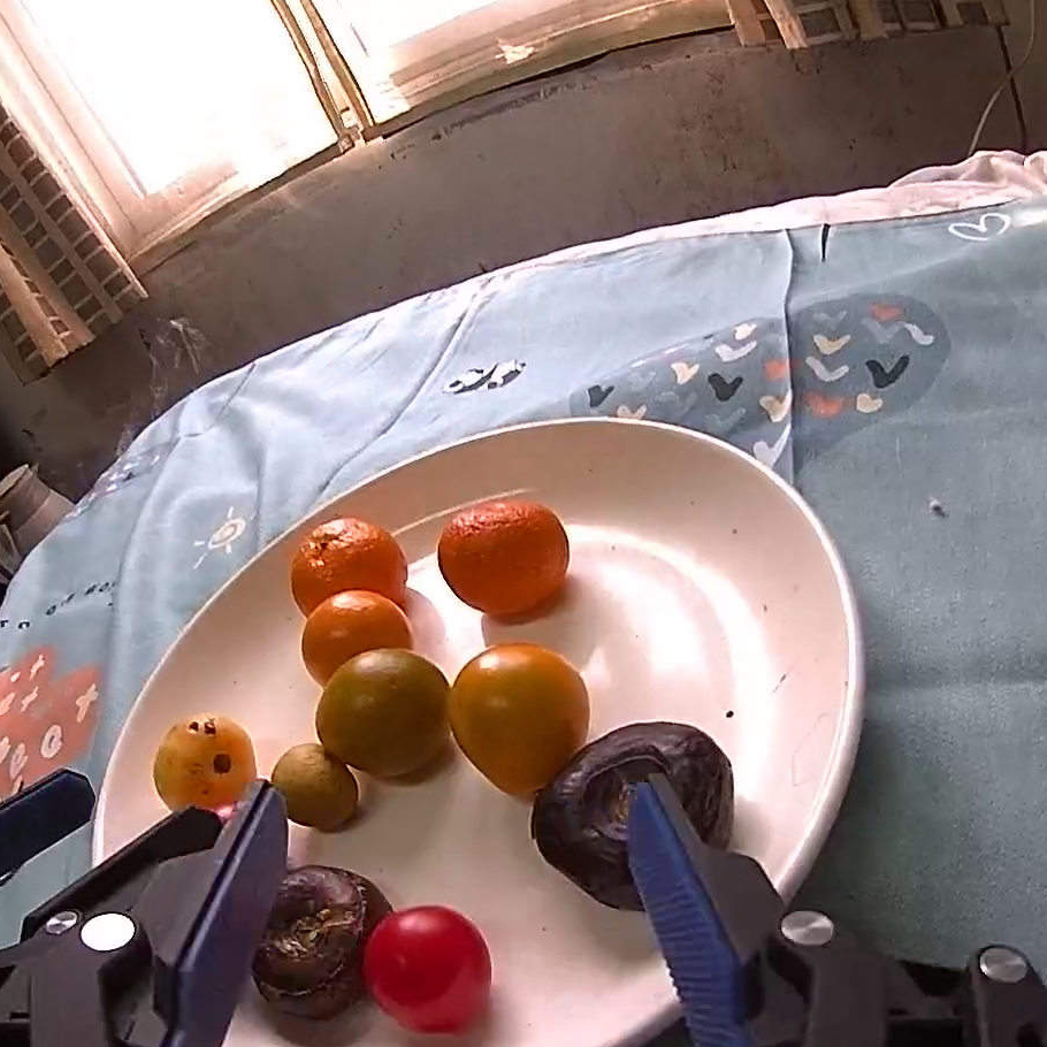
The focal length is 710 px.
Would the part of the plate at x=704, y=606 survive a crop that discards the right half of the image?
no
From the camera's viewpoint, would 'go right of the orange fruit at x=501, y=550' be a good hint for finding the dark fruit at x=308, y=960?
no
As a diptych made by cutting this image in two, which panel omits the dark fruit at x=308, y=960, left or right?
right
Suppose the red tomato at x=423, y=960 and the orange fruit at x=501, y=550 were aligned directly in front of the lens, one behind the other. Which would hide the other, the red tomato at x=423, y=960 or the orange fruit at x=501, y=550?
the red tomato
